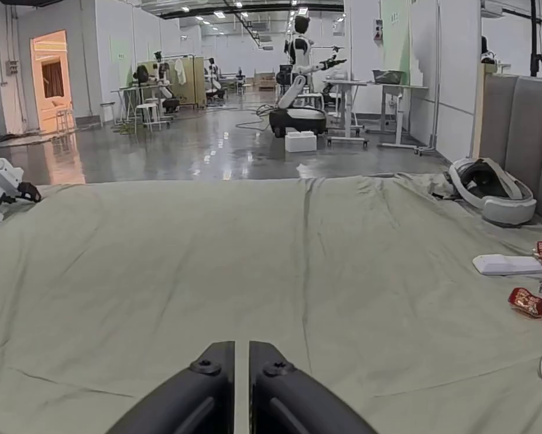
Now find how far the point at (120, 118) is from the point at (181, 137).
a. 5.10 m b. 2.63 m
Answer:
b.
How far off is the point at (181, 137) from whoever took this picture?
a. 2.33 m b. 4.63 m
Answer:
b.
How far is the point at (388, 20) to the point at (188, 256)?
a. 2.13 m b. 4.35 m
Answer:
b.
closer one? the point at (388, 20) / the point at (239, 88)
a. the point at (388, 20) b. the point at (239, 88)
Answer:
a.
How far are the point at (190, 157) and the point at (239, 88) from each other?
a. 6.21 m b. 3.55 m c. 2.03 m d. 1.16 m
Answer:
b.
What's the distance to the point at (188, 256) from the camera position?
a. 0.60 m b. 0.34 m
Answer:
a.
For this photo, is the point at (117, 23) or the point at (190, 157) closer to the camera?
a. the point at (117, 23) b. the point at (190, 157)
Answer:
b.
